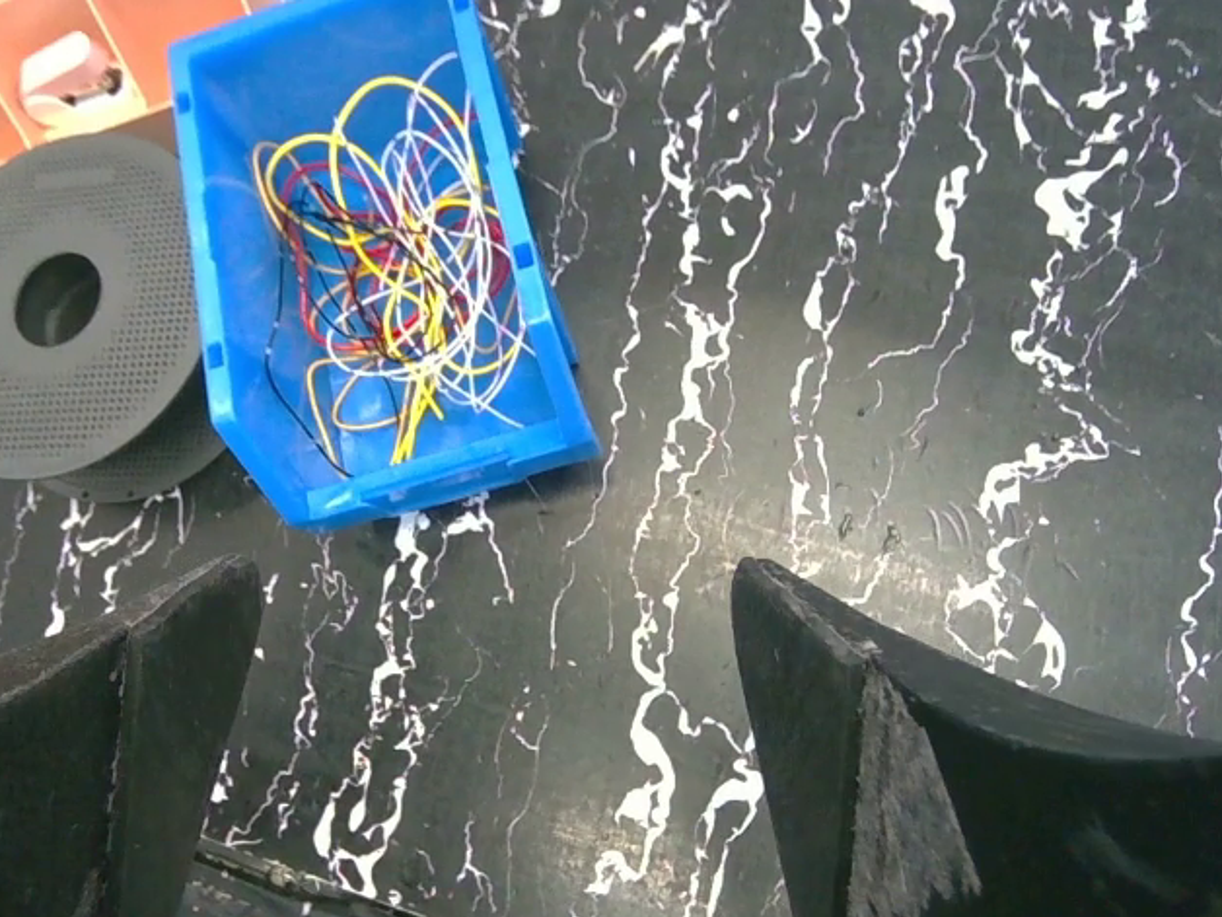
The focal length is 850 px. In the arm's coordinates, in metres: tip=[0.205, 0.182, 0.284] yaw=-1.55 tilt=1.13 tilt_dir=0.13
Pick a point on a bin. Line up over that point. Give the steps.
Bin: pixel (440, 464)
Going straight down, the gripper lands at: (643, 647)
Offset right in the picture ≈ -0.084 m
Offset up in the picture ≈ 0.083 m
Picture right, in the arm's axes = (cos(yaw), sin(yaw)) = (cos(-1.55), sin(-1.55)) = (0.021, -1.000)
Picture up, in the arm's axes = (-sin(yaw), cos(yaw)) = (1.000, 0.021)
Move = offset right × picture right + offset up × picture up = -0.084 × (0.021, -1.000) + 0.083 × (1.000, 0.021) = (0.081, 0.086) m
Goal = tip + move = (0.205, 0.182) + (0.081, 0.086) = (0.286, 0.268) m
Length of the move = √(0.081² + 0.086²) = 0.118 m
Lined up before the move (within 0.02 m)? 0.118 ≥ 0.02, so no
